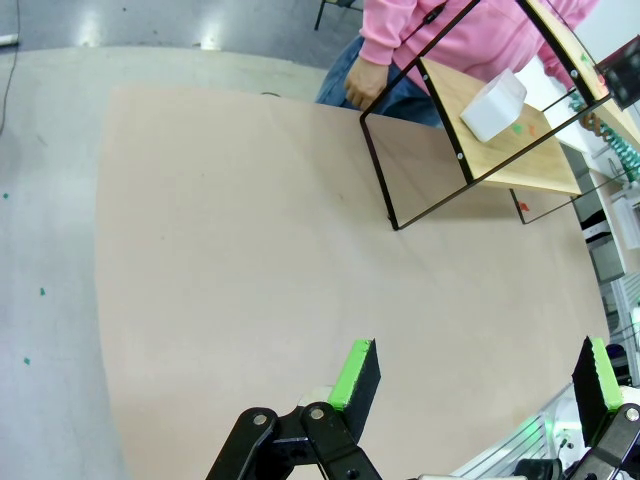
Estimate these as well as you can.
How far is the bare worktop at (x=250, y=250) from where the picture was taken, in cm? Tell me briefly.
From the viewpoint of this photo, the bare worktop at (x=250, y=250) is 44.5 centimeters away.
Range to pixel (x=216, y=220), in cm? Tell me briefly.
The camera sees pixel (x=216, y=220) at a depth of 43.6 centimeters.
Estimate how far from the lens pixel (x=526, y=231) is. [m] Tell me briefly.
Relative to the camera, pixel (x=526, y=231) sits at a depth of 0.746 meters.
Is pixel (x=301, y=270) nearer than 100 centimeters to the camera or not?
Yes.
